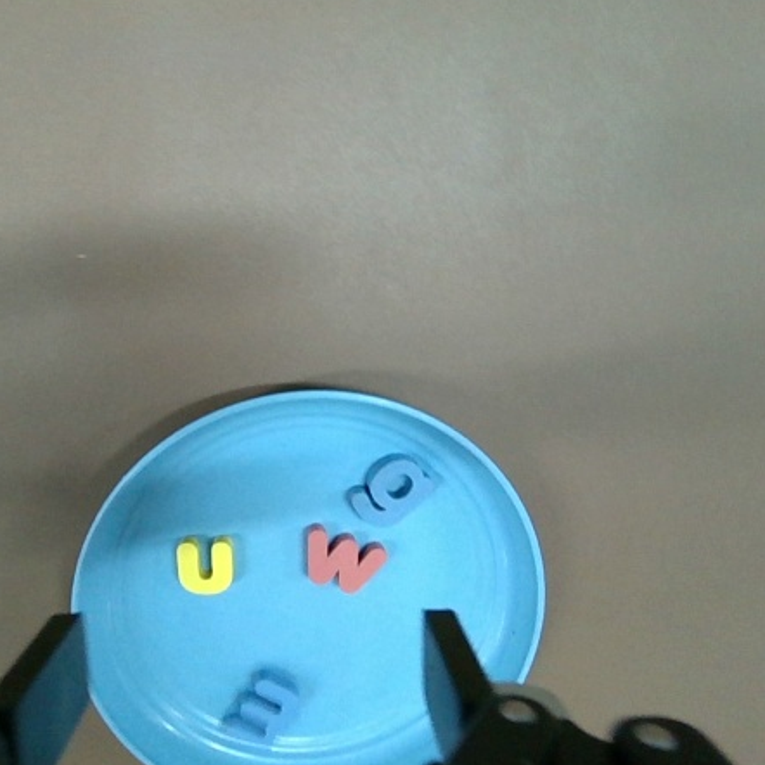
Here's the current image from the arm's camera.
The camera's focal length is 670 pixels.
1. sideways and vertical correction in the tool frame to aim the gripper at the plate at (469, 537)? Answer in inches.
3.4 in right; 0.8 in down
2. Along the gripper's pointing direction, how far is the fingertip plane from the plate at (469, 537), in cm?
12.4 cm
